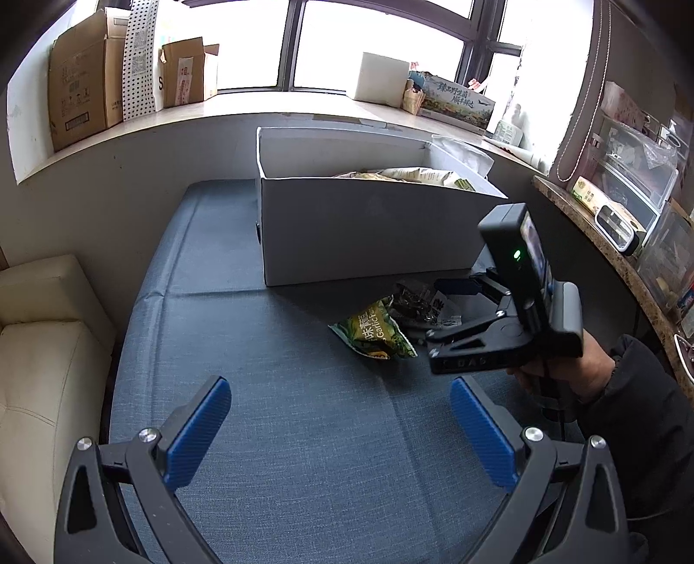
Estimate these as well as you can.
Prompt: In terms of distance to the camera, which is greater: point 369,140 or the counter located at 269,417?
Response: point 369,140

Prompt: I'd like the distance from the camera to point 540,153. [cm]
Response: approx. 56 cm

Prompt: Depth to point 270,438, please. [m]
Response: approx. 0.18 m

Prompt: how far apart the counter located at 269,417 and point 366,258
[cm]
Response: approx. 18 cm

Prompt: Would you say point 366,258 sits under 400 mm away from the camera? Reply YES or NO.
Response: YES

